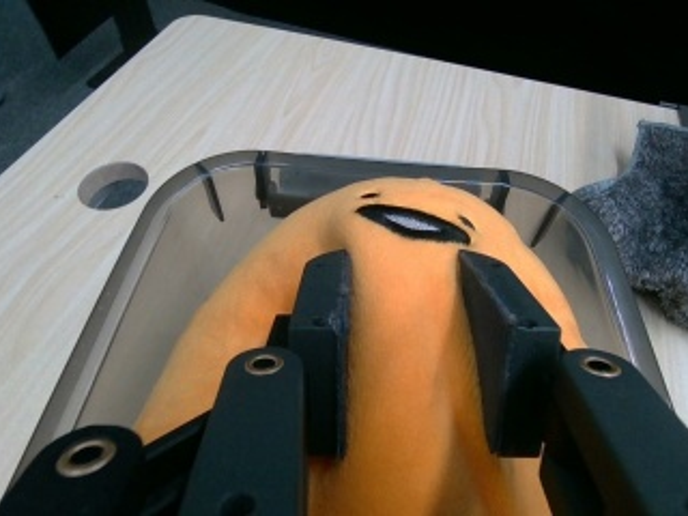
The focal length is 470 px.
When the surface at x=418, y=465 and the surface at x=465, y=168 are compared by distance to the camera, the closer is the surface at x=418, y=465.
